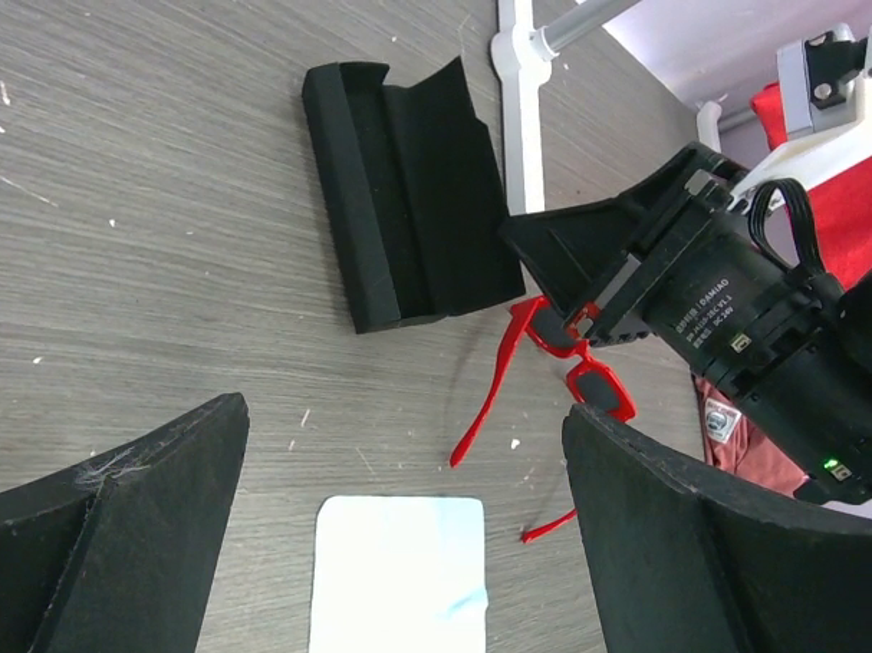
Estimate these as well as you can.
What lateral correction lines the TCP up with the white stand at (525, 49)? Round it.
right: 10 centimeters

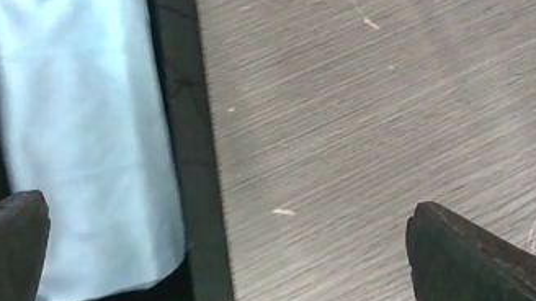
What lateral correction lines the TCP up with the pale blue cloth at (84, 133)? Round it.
left: 6 centimeters

